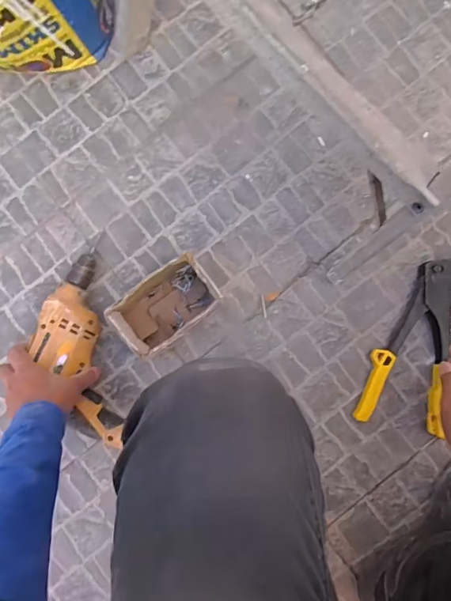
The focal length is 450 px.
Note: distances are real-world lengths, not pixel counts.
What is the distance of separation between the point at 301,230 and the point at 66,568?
0.60 metres

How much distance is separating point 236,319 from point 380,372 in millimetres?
217

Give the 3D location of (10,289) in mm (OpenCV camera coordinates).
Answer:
(-316, -16, 664)

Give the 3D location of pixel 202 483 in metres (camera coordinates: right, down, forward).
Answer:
(-0.016, 0.123, 0.304)

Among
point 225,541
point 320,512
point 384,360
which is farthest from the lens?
point 384,360

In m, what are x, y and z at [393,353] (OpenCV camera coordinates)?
(0.236, 0.075, 0.633)

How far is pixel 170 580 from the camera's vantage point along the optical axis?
0.29 metres

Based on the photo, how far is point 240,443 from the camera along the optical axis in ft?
1.07

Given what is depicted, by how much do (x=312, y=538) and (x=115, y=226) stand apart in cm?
49.3

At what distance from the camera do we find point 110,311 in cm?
56.7

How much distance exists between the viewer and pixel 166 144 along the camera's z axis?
66.9 cm

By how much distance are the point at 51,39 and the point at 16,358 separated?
41.5 cm

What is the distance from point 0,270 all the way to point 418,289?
1.983ft

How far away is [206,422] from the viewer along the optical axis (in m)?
0.32

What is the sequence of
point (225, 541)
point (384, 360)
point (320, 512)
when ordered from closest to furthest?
point (225, 541) → point (320, 512) → point (384, 360)

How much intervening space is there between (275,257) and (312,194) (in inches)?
4.22

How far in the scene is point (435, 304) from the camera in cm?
63.0

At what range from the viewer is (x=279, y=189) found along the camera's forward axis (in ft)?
2.17

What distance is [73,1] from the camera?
559mm

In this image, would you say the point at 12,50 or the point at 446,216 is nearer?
the point at 12,50

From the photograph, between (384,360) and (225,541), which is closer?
(225,541)

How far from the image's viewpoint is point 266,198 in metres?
0.66

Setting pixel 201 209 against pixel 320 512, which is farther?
pixel 201 209
